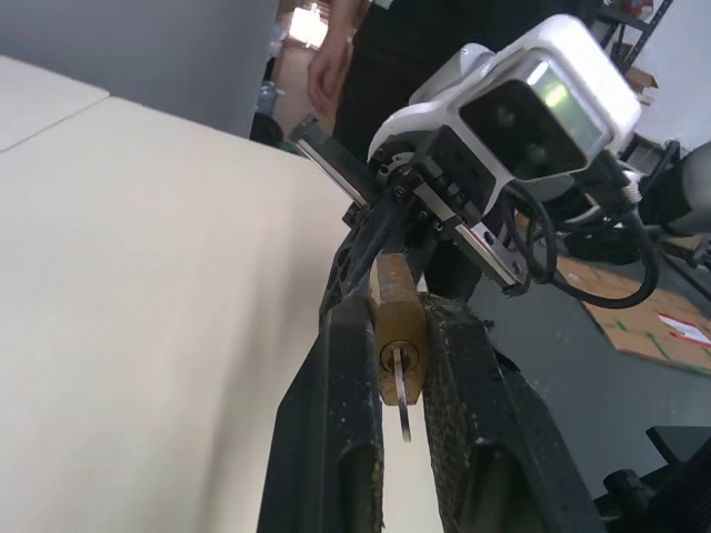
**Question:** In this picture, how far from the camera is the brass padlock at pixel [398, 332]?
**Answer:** 3.5 inches.

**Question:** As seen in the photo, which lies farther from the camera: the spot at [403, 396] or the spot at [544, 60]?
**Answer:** The spot at [544, 60].

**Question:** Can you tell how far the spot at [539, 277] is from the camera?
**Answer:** 8.1 inches.

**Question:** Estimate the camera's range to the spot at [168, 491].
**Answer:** 7.7 inches.

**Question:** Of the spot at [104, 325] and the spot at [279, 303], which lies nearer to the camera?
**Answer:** The spot at [104, 325].

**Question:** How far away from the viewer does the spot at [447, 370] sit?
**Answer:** 2.8 inches.

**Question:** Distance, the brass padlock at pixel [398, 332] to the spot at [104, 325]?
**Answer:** 8.9 inches.

